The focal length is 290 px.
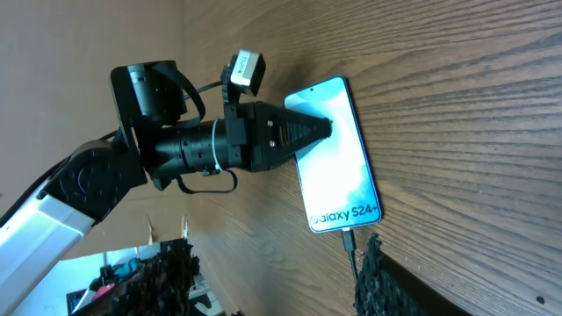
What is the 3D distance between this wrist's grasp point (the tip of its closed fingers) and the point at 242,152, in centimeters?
18.8

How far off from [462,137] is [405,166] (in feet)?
0.177

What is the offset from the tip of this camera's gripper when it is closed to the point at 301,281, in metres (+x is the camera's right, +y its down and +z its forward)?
(0.033, 0.141, 0.307)

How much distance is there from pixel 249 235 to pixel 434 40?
428 millimetres

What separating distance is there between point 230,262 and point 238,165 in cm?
41.5

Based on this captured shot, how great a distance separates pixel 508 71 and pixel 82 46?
87.2 centimetres

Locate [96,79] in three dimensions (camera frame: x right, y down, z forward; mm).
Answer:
(-479, -203, 743)

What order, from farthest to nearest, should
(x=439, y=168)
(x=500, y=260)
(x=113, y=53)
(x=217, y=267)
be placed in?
1. (x=113, y=53)
2. (x=217, y=267)
3. (x=439, y=168)
4. (x=500, y=260)

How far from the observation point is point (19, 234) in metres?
0.246

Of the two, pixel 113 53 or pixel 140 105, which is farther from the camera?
pixel 113 53

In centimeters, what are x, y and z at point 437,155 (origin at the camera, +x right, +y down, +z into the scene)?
(13.0, -0.1, 23.1)

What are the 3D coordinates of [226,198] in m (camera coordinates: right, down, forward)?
(-0.111, 0.091, 0.615)

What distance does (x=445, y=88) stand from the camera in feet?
0.732

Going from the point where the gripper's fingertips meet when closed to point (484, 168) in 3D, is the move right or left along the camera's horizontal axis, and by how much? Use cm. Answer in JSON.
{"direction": "right", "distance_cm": 14.8}

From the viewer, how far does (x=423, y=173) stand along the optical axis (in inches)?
9.53

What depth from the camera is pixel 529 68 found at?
17.9 centimetres

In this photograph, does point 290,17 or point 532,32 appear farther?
point 290,17

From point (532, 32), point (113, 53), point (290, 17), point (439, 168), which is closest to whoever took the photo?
point (532, 32)

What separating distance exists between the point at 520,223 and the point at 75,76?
0.895 meters

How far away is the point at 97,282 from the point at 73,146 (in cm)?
136.9

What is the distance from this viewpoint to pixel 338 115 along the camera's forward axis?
11.97 inches

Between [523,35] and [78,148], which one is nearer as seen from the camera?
[523,35]

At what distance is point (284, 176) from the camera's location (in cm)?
42.1

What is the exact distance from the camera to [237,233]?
0.580m

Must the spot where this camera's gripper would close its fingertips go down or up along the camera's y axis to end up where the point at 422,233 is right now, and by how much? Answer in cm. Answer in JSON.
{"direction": "down", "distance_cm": 3.1}

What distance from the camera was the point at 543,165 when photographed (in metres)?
0.177

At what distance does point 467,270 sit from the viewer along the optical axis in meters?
0.216
